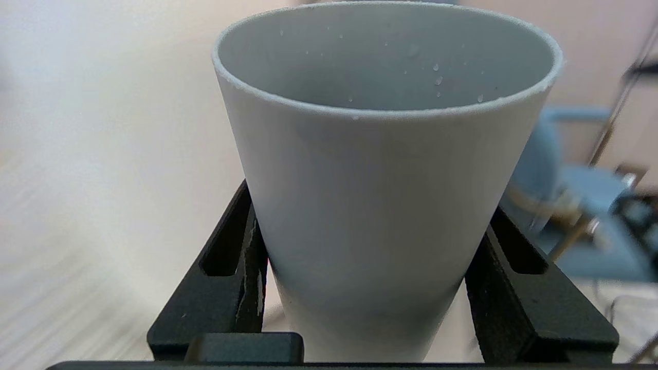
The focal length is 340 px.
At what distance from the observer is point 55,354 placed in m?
0.25

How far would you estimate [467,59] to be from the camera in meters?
0.09

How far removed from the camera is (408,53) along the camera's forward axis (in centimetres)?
10.3

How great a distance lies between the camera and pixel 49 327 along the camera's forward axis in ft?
0.88

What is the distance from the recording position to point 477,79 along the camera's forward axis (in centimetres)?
9.0

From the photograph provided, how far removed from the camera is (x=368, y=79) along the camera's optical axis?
0.11 metres

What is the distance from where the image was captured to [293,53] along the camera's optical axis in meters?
0.10

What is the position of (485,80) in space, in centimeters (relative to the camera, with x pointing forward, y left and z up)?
(8.8, -4.2, 2.9)

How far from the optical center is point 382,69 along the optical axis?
0.353 feet

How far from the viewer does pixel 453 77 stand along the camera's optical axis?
97 mm
